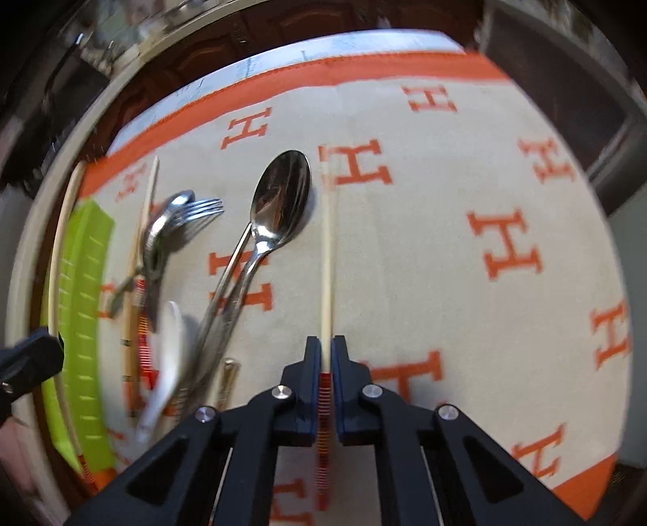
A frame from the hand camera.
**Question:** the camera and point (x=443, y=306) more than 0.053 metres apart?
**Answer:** yep

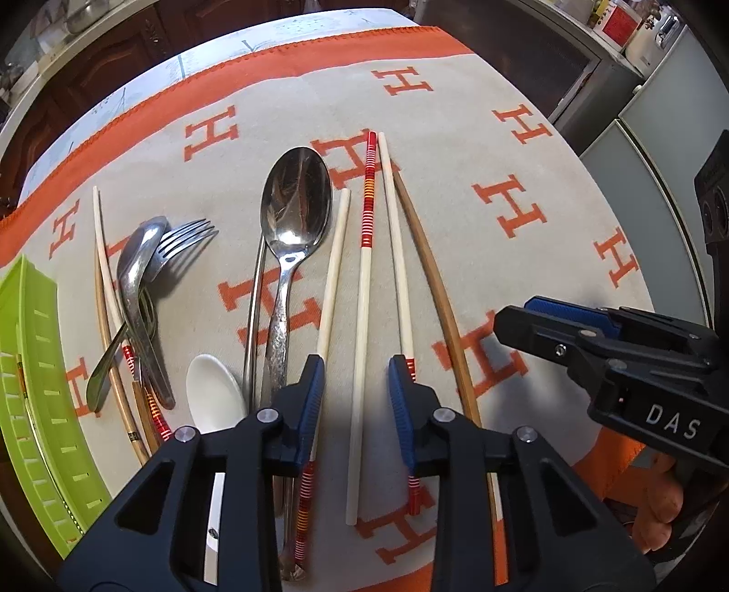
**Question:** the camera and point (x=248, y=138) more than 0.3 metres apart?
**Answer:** nope

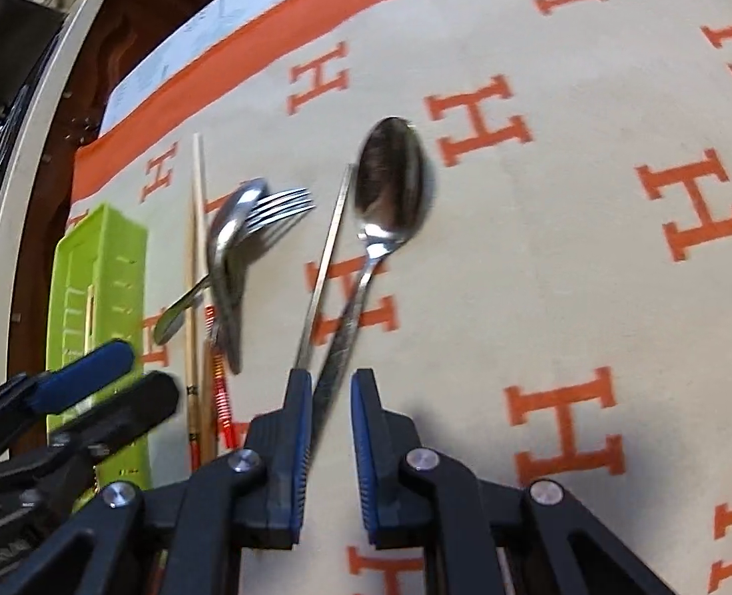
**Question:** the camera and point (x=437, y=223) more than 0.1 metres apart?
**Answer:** yep

